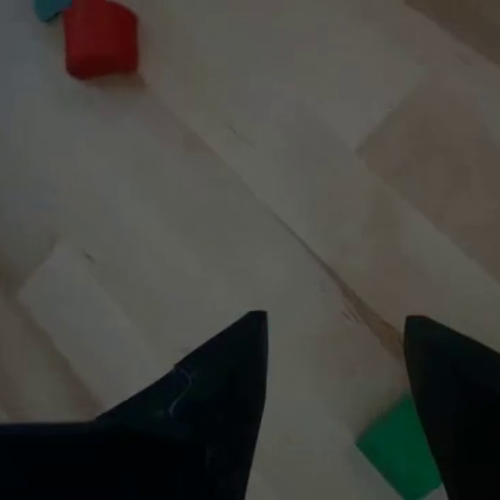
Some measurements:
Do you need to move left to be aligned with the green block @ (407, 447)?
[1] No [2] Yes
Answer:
[1]
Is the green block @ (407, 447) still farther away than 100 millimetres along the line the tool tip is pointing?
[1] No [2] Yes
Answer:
[1]
